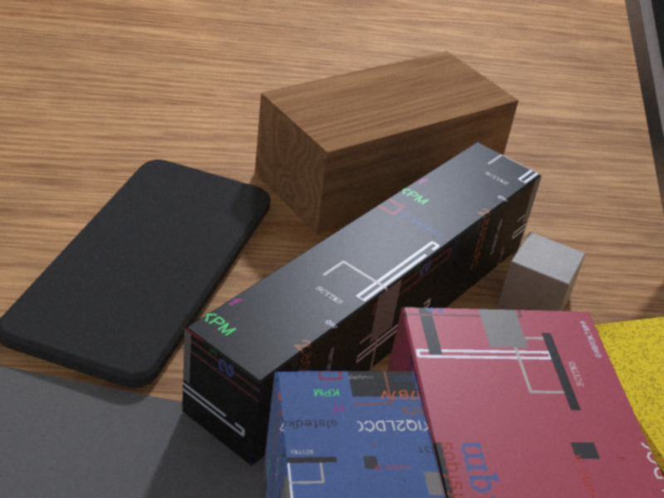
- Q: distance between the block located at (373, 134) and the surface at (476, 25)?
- 266 millimetres
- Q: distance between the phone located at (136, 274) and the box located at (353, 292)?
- 107 millimetres
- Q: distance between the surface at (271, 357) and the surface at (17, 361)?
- 115 millimetres
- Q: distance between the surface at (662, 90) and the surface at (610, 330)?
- 138 millimetres
